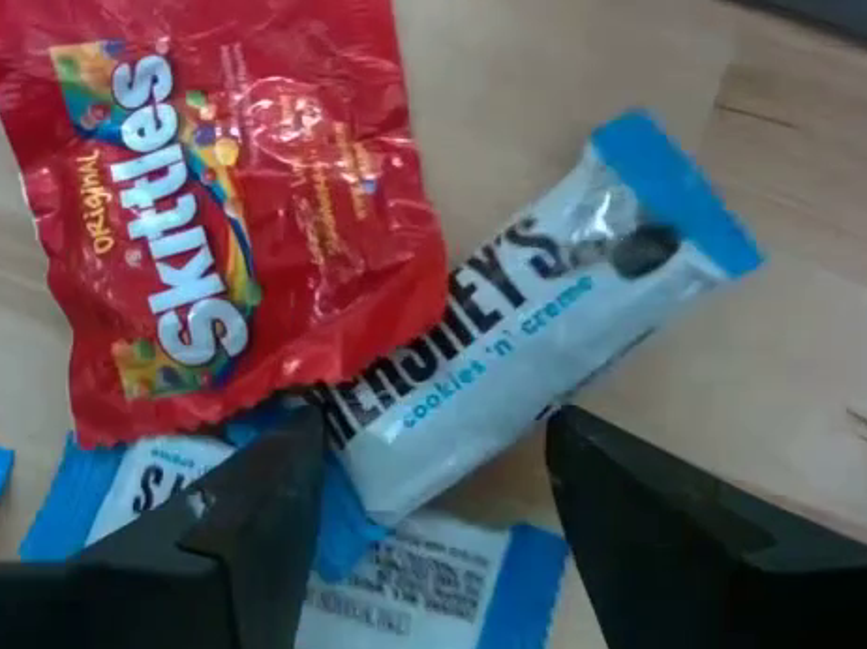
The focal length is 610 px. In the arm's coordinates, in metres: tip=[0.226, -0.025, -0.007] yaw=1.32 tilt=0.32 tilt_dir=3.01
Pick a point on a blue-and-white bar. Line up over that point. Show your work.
Blue-and-white bar: at (537, 329)
Going straight down, the gripper lands at: (449, 437)
Offset right in the image: about 0.015 m
Offset up in the image: about 0.019 m
Image right, in the arm's axes = (cos(yaw), sin(yaw)) = (cos(1.32), sin(1.32)) = (0.248, 0.969)
Image up, in the arm's axes = (-sin(yaw), cos(yaw)) = (-0.969, 0.248)
Move = offset right * image right + offset up * image up = 0.015 * (0.248, 0.969) + 0.019 * (-0.969, 0.248) = (-0.015, 0.019) m
Target = tip + move = (0.226, -0.025) + (-0.015, 0.019) = (0.211, -0.006) m
Distance to move = sqrt((-0.015)^2 + 0.019^2) = 0.024 m
Lined up already (within 0.02 m)? 0.024 >= 0.02, so no
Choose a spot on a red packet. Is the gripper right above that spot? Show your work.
Red packet: at (218, 205)
Going straight down, the gripper lands at: (449, 437)
Offset right in the image: about -0.041 m
Offset up in the image: about 0.041 m
Image right, in the arm's axes = (cos(yaw), sin(yaw)) = (cos(1.32), sin(1.32)) = (0.248, 0.969)
Image up, in the arm's axes = (-sin(yaw), cos(yaw)) = (-0.969, 0.248)
Move = offset right * image right + offset up * image up = -0.041 * (0.248, 0.969) + 0.041 * (-0.969, 0.248) = (-0.050, -0.030) m
Target = tip + move = (0.226, -0.025) + (-0.050, -0.030) = (0.176, -0.055) m
Distance to move = sqrt((-0.050)^2 + (-0.030)^2) = 0.058 m
Lined up (within 0.02 m)? 0.058 >= 0.02, so no
